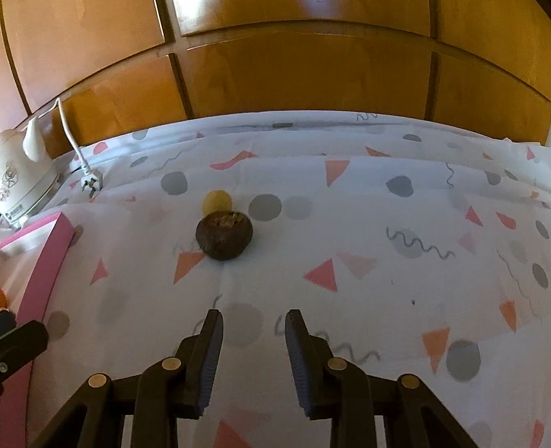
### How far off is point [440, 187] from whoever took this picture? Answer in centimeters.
Around 22.7 centimeters

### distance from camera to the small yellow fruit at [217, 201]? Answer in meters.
Around 0.212 meters

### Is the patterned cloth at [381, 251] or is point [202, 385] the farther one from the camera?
The patterned cloth at [381, 251]

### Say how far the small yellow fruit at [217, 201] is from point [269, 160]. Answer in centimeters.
Around 6.5 centimeters

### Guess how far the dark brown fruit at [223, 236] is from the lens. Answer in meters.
Around 0.178 meters

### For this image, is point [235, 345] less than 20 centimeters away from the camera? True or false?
True

